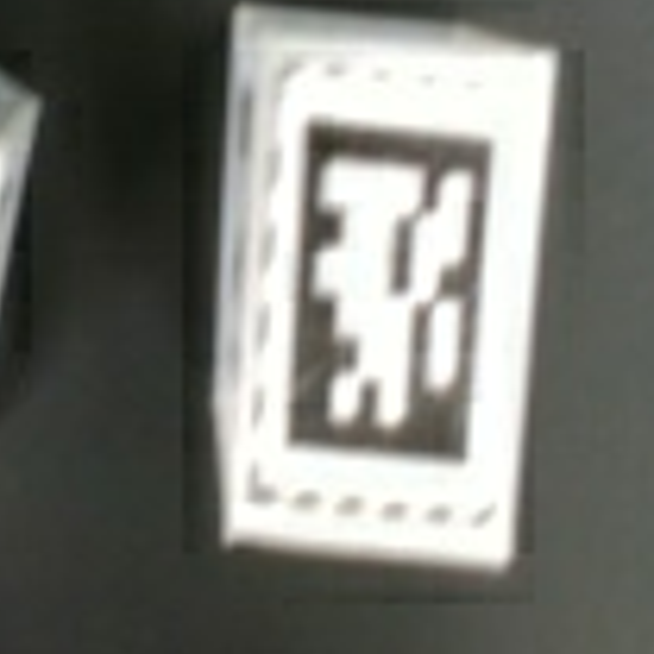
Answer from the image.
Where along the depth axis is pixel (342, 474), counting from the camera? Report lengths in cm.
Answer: 10.8 cm
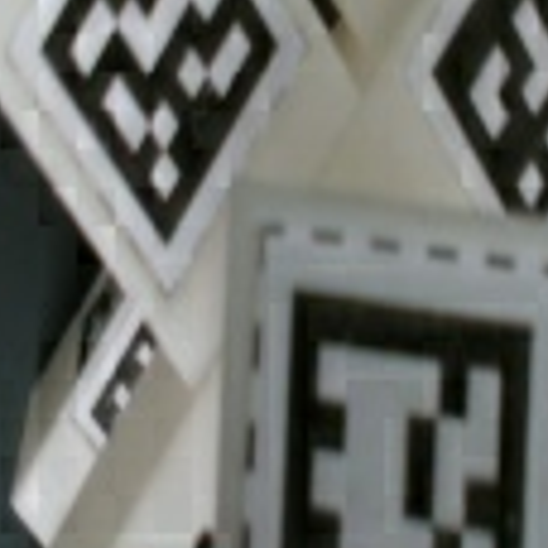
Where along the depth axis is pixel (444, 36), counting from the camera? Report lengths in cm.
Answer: 9.6 cm
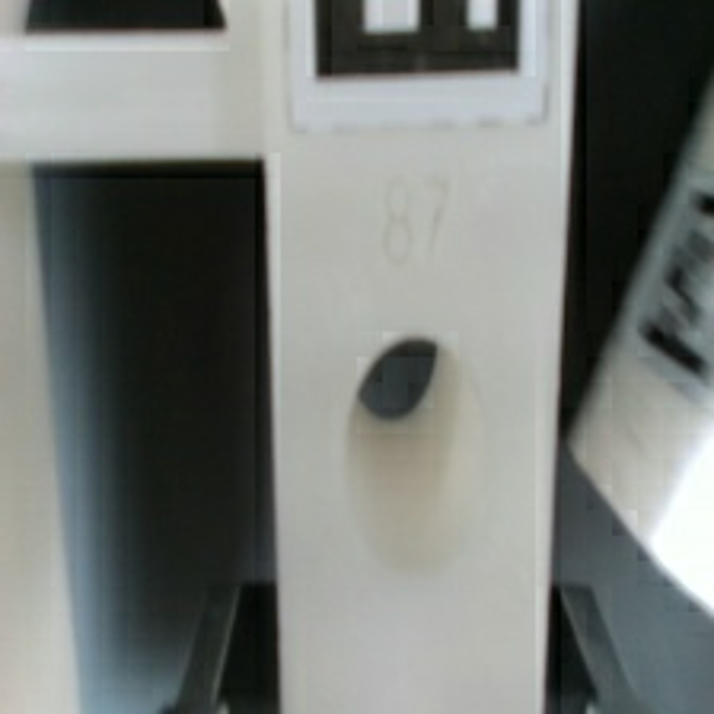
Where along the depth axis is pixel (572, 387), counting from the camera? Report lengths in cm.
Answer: 11.4 cm
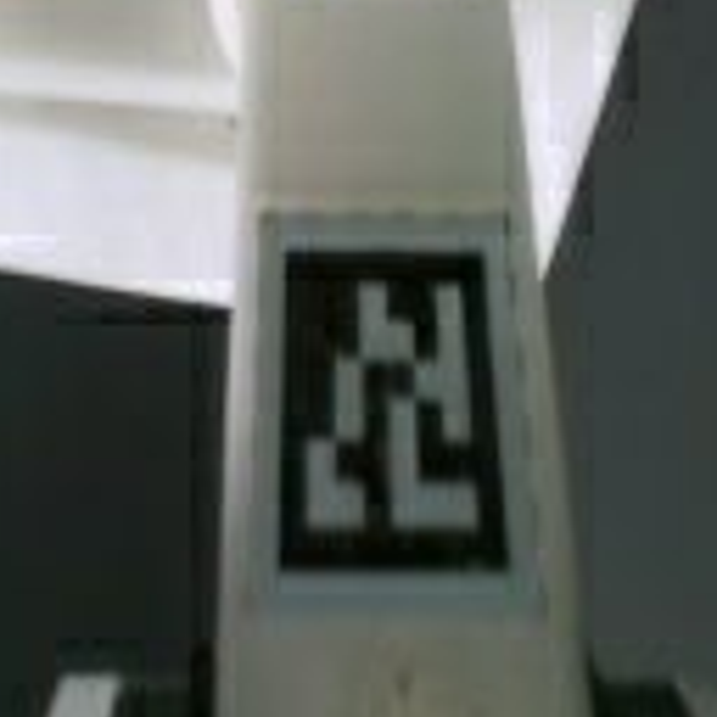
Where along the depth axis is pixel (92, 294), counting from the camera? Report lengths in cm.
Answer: 19.9 cm
